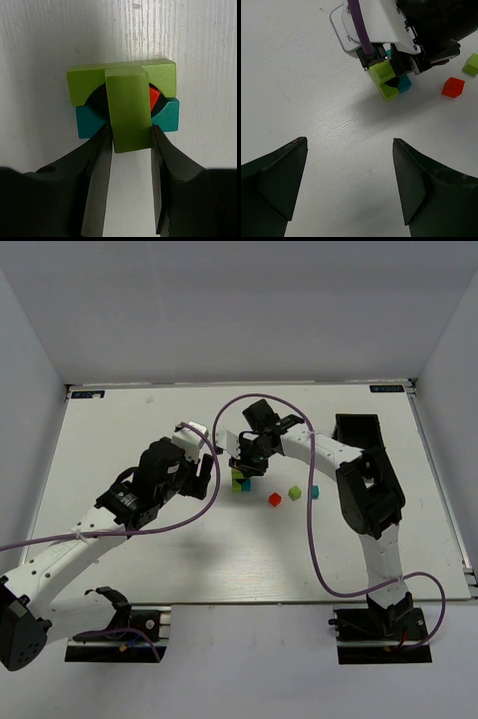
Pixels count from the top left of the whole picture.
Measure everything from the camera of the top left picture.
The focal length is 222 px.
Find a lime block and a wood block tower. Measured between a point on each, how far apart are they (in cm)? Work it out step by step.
Lime block: pixel (128, 107), depth ≈ 13.4 cm
Wood block tower: pixel (82, 81), depth ≈ 14.9 cm
Gap across the image ≈ 3.6 cm
Depth gap = 14.9 - 13.4 = 1.5 cm
Distance = sqrt(gap across the image^2 + depth gap^2) = sqrt(3.6^2 + 1.5^2) = 3.9 cm
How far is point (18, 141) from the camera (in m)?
0.180
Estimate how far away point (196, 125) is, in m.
0.200
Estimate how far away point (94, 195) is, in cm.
8.1
